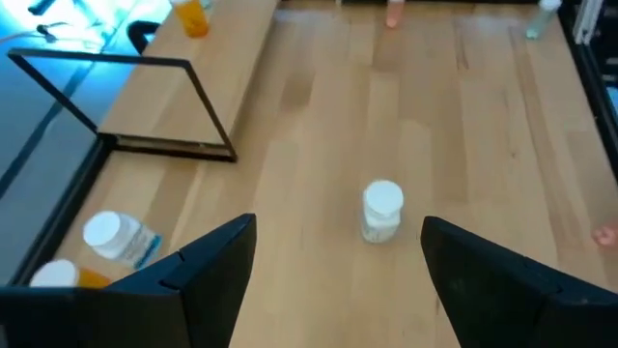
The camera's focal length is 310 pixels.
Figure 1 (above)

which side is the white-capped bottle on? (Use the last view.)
Left
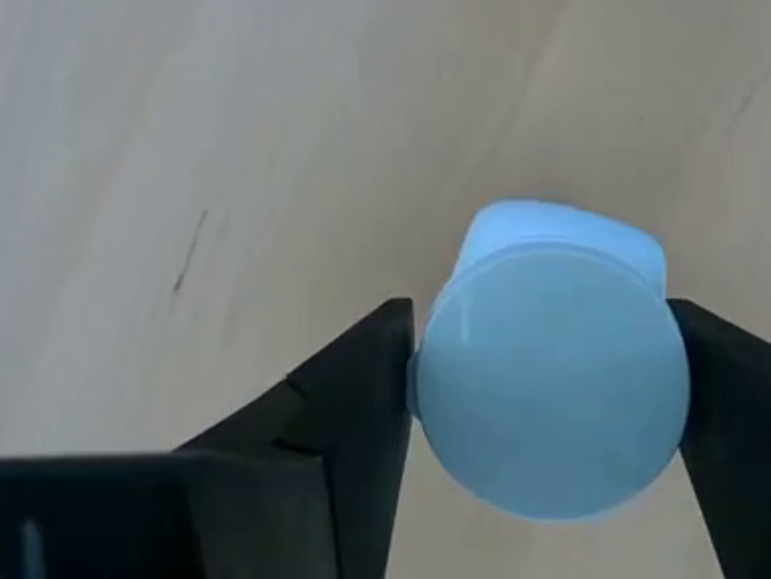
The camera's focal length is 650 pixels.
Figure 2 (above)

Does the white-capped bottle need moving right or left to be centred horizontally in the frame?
Left
